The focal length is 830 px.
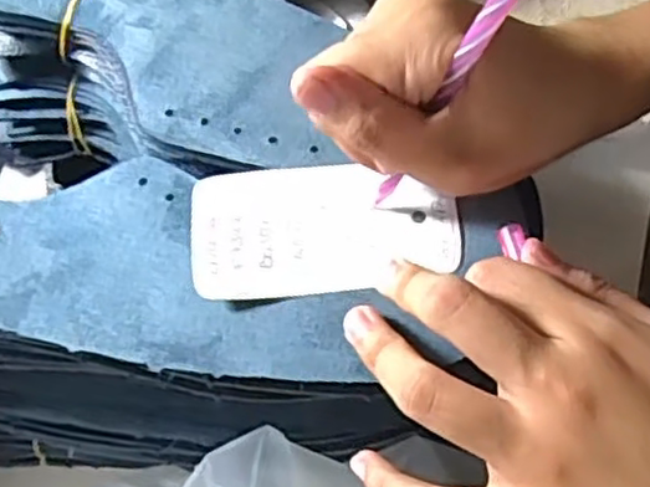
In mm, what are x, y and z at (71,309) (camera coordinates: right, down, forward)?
(-97, 25, 339)

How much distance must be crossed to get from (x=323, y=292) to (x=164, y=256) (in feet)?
0.216

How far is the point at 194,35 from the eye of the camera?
0.375 metres

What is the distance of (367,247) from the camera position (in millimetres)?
331

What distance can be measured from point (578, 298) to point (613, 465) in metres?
0.055

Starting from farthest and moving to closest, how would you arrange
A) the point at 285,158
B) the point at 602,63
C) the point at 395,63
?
the point at 285,158, the point at 602,63, the point at 395,63

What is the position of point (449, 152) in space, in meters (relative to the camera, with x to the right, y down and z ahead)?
(0.043, -0.032, 0.282)

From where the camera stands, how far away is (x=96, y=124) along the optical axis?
445 millimetres

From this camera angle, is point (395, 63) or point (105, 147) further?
point (105, 147)

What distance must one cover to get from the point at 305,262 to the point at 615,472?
13.7 centimetres

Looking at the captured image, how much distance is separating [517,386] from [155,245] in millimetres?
157

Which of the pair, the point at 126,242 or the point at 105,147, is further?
the point at 105,147

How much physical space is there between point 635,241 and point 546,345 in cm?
29.0

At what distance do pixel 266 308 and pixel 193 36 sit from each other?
0.435 feet

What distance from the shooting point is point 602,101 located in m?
0.305

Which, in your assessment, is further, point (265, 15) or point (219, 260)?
point (265, 15)

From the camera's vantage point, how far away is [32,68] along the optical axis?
435mm

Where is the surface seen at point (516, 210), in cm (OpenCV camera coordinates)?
(7.8, -1.3, 33.2)

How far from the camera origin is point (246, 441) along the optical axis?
1.129ft

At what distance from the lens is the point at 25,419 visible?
41.6 cm

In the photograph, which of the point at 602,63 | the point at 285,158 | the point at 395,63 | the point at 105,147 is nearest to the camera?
the point at 395,63

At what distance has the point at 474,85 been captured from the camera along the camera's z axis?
0.274 meters

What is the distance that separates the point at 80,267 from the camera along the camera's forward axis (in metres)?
0.347
